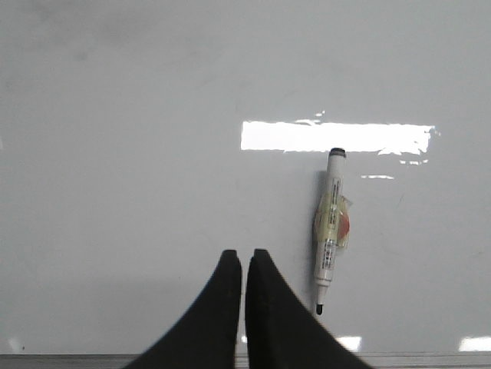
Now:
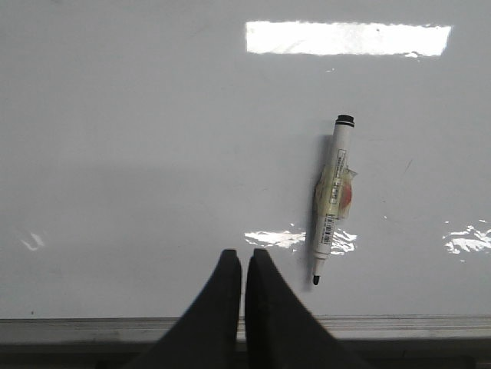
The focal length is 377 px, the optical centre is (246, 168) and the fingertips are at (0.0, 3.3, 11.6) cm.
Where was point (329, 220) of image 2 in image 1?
[329, 245]
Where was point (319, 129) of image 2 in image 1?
[314, 166]
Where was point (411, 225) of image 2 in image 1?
[409, 256]
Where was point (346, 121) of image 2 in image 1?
[338, 152]
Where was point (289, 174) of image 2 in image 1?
[288, 207]
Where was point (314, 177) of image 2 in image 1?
[312, 209]
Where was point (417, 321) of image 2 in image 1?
[427, 359]
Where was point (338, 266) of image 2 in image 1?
[341, 295]
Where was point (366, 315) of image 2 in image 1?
[373, 352]
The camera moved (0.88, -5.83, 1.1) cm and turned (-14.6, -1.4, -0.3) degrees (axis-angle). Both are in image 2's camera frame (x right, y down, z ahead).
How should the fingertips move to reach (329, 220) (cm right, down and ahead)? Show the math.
Same point in image 1: (329, 245)
Lens distortion: small
Without the rotation = (329, 245) rotated by (14.6, 1.4, 0.3) degrees = (337, 148)
Shift in y = 148 - 220 = -72 px
Pixels from centre = 148 - 168 = -20 px
Depth = (focal length * move down - pixels from centre * move ahead) / shift = (377 * (-5.83) - (-20) * 1.1) / (-72) = (-2197.91 - (-22)) / (-72) = -2175.91 / (-72) = 30.2 cm
Right of the camera = (x - centre x) * depth / focal length = (329 - 246) * 30.2 / 377 = 6.6 cm
Down from the camera = (y - centre y) * depth / focal length = (220 - 168) * 30.2 / 377 = 4.2 cm
Offset = (right, down, depth) - fingertips = (6.6, 4.2, 30.2) - (0.0, 3.3, 11.6) = (6.6, 0.9, 18.6) cm
Between the fingers? no
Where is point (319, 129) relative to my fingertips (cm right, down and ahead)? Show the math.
Same point in image 1: (314, 166)
Lens distortion: small
Without the rotation = (314, 166) rotated by (14.6, 1.4, 0.3) degrees = (326, 68)
Shift in y = 68 - 129 = -61 px
Pixels from centre = 68 - 168 = -100 px
Depth = (focal length * move down - pixels from centre * move ahead) / shift = (377 * (-5.83) - (-100) * 1.1) / (-61) = (-2197.91 - (-110)) / (-61) = -2087.91 / (-61) = 34.2 cm
Right of the camera = (x - centre x) * depth / focal length = (319 - 246) * 34.2 / 377 = 6.6 cm
Down from the camera = (y - centre y) * depth / focal length = (129 - 168) * 34.2 / 377 = -3.5 cm
Offset = (right, down, depth) - fingertips = (6.6, -3.5, 34.2) - (0.0, 3.3, 11.6) = (6.6, -6.8, 22.6) cm
Between the fingers? no
